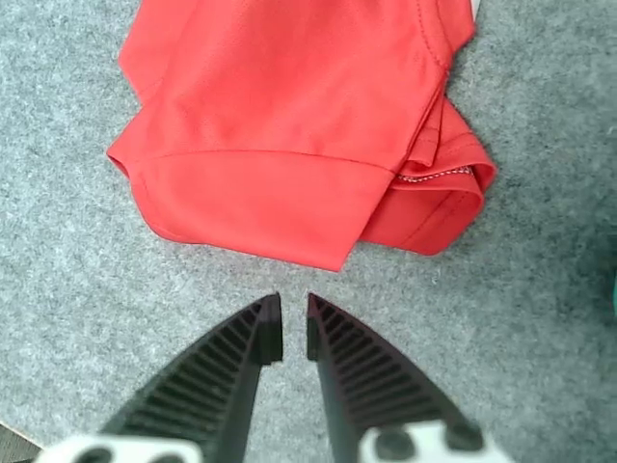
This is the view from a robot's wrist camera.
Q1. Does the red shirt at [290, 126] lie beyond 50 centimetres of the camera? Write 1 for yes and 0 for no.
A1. 0

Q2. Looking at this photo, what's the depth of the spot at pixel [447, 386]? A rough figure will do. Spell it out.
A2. twenty-two centimetres

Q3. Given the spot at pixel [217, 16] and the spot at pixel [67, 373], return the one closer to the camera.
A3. the spot at pixel [217, 16]

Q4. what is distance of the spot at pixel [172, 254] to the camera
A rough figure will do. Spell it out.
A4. twenty-five centimetres

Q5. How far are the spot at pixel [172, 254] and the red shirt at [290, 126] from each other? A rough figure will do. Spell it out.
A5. ten centimetres

